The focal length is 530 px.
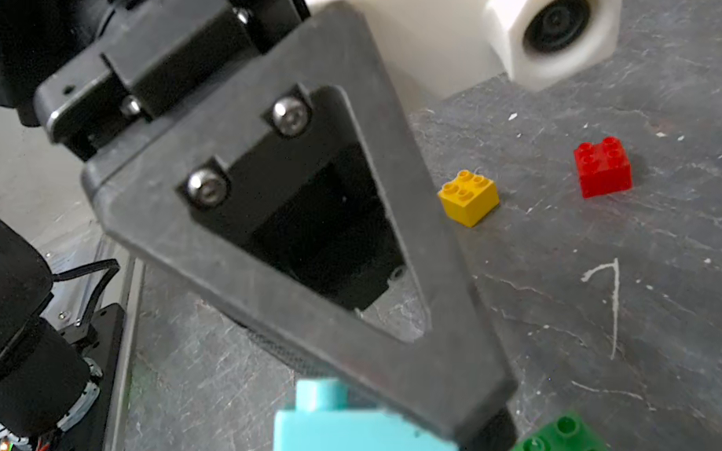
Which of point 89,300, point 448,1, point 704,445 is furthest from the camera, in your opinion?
point 89,300

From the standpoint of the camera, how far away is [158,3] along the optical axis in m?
0.113

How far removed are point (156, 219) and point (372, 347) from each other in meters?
0.046

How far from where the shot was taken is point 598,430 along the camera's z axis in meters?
0.244

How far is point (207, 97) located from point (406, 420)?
0.071 m

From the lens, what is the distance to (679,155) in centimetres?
36.1

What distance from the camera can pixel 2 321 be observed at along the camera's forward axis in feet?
1.072

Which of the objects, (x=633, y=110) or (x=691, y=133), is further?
(x=633, y=110)

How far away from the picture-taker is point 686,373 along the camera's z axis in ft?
0.813

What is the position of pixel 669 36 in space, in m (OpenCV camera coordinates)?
(0.285, -0.162, 0.482)

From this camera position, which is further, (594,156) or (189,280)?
(594,156)

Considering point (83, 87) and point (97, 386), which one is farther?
point (97, 386)

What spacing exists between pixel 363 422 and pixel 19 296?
331mm

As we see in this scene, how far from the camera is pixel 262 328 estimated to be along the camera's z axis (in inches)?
3.65

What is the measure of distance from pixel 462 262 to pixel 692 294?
0.247m

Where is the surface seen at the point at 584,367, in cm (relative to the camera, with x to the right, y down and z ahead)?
(11.6, 6.9, 27.1)

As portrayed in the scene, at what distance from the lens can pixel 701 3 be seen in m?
0.507

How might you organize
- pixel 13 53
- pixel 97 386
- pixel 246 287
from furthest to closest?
pixel 97 386 → pixel 13 53 → pixel 246 287

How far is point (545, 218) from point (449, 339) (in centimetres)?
30.2

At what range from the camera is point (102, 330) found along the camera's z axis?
0.451m

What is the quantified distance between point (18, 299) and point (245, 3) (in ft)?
1.000

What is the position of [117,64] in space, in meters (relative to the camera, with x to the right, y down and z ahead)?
(-0.049, -0.030, 0.109)

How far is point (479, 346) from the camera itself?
0.085 meters
